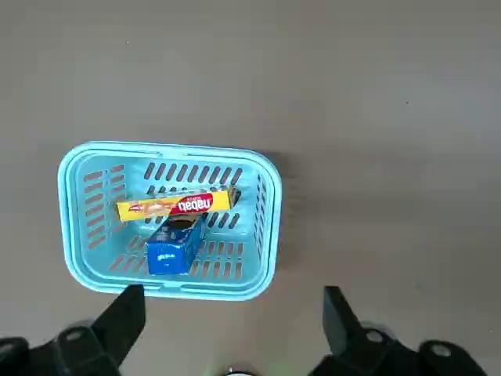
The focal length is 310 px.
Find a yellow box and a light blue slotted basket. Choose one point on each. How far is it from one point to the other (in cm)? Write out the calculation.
Yellow box: at (199, 200), depth ≈ 52.2 cm
Light blue slotted basket: at (99, 174), depth ≈ 50.5 cm
Offset in the image plane ≈ 16.9 cm
Depth offset = 52.2 - 50.5 = 1.7 cm
Distance = √(offset in the image plane² + depth offset²) = √(16.9² + 1.7²) = 17.0 cm
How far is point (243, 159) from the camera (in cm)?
42.7
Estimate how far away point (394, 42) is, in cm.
55.1
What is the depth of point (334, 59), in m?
0.558
